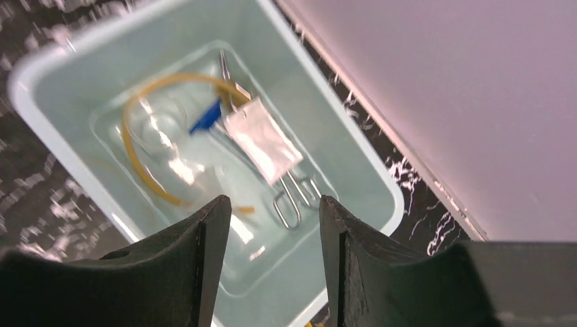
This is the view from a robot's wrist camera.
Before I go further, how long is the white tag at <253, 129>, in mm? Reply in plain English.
Physically, the white tag at <253, 129> is about 97 mm in length.

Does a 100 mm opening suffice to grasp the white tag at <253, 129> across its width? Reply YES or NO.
YES

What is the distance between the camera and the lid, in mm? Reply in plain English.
The lid is at a depth of 344 mm.

